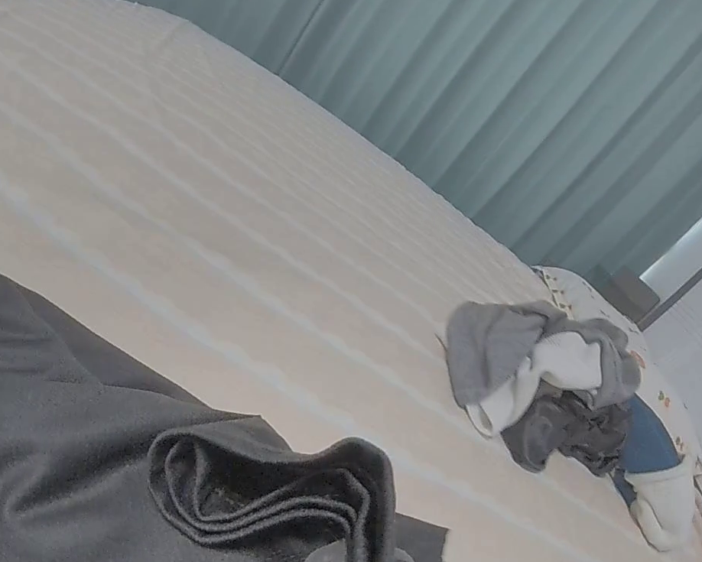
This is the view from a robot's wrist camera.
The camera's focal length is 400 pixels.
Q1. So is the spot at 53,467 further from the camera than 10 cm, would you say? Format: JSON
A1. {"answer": true}

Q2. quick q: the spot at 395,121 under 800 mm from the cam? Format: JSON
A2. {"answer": false}

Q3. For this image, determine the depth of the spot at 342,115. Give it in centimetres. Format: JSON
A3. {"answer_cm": 158.3}

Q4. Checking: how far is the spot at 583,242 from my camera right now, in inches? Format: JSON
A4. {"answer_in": 60.7}

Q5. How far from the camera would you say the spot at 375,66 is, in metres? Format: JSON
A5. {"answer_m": 1.493}

